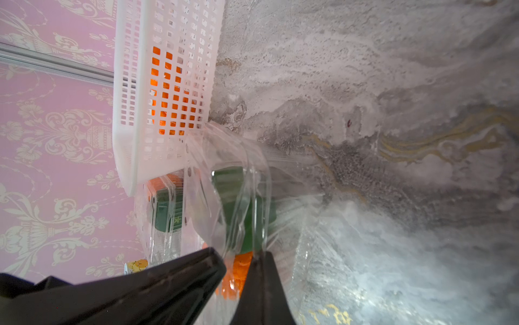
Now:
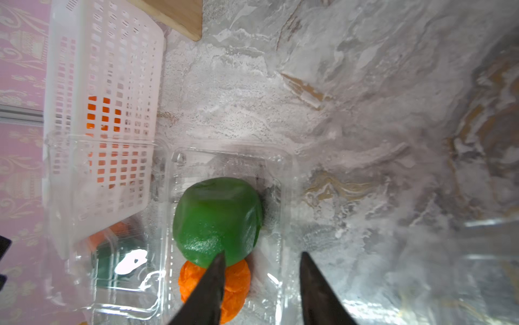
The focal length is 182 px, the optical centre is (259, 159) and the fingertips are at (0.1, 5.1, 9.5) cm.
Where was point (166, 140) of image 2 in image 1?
[224, 91]
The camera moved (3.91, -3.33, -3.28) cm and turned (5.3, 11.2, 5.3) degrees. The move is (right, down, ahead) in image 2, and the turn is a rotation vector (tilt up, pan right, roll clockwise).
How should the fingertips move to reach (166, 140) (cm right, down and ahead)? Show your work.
In image 1: (224, 91)
Lens distortion: small, but non-square pixels can throw off triangulation
Depth ≈ 28.9 cm
Right of the camera ≈ -14.7 cm
Down from the camera ≈ -2.8 cm
From the fingertips = (right, down, depth) - fingertips = (-14.7, -2.8, 28.9) - (0.1, 5.1, 9.5) = (-14.8, -7.9, 19.4) cm
Is that point where the fingertips would close? no
